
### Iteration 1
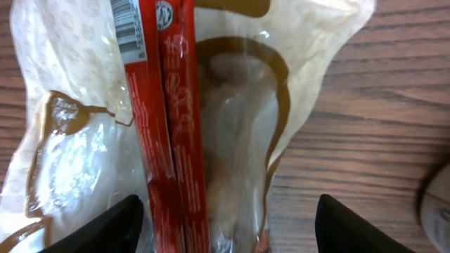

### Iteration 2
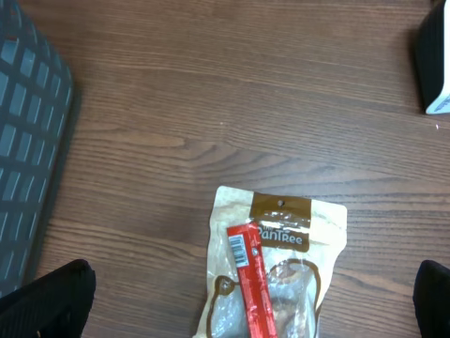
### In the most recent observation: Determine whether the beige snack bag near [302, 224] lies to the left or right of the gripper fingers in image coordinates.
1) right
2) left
1)

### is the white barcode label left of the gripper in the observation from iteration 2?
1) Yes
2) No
1)

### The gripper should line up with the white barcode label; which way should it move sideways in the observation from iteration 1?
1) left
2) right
1)

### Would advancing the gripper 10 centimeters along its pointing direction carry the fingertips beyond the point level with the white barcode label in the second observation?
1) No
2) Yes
1)

